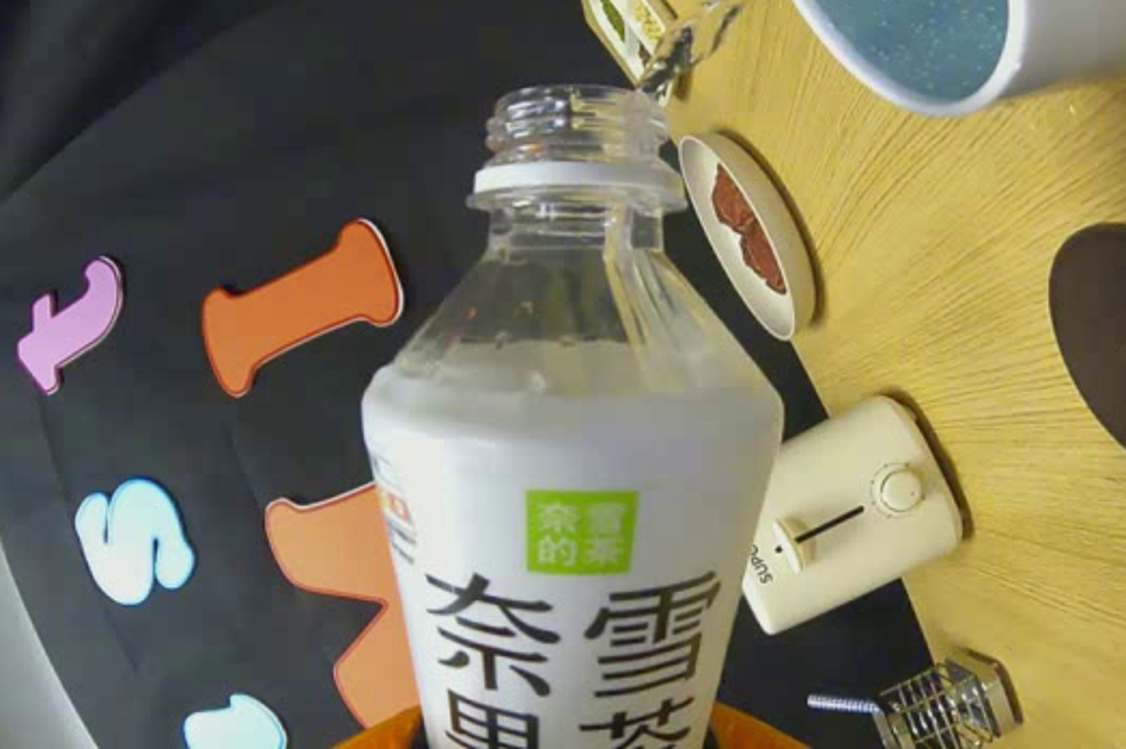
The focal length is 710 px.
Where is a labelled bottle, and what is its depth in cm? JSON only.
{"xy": [571, 405], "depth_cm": 7.7}
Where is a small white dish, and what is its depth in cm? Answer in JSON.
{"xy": [771, 212], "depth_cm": 46.5}
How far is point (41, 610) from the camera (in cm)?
98.1
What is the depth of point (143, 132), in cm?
91.4
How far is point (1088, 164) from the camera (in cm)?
16.4
